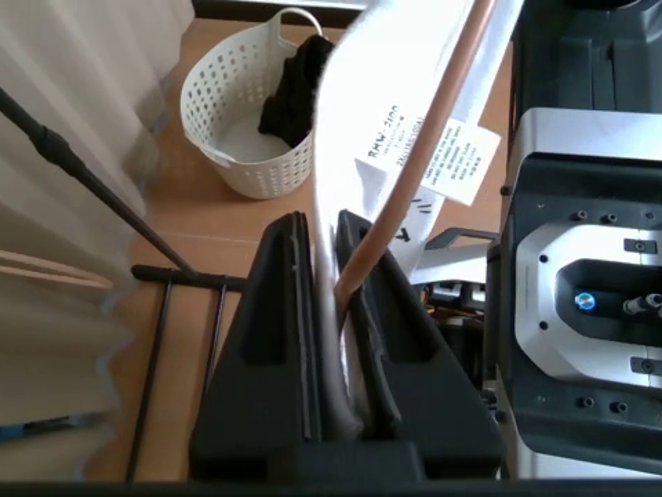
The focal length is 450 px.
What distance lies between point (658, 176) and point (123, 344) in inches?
50.22

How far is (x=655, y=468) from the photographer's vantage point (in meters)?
0.386

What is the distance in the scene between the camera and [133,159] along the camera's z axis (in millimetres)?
1231

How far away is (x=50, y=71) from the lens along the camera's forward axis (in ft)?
2.600

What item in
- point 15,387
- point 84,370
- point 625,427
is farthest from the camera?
point 84,370

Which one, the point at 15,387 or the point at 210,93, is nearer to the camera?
the point at 15,387

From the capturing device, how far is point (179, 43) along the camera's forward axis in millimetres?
1535

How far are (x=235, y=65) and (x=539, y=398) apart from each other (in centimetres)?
119.6

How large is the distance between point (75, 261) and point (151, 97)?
24.32 inches

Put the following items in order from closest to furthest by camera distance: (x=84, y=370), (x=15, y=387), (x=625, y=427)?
(x=625, y=427), (x=15, y=387), (x=84, y=370)

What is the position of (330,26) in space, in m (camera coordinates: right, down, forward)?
(-0.008, -0.803, 1.627)

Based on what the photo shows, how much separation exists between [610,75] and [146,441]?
1.293 metres

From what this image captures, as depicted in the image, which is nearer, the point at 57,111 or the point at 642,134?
the point at 642,134

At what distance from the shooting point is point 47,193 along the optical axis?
0.852 metres

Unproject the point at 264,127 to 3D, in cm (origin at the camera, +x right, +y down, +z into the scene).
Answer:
(-22.1, -39.1, 143.6)

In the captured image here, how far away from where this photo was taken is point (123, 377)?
1251 mm

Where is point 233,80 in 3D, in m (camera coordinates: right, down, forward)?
(-0.299, -0.510, 1.336)

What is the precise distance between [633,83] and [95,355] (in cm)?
125.9

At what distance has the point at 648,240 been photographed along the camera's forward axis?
43.7cm

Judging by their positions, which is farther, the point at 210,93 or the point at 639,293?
the point at 210,93

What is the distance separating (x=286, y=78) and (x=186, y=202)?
1.730ft

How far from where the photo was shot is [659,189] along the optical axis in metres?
0.454

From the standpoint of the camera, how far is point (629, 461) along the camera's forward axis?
38.9 centimetres
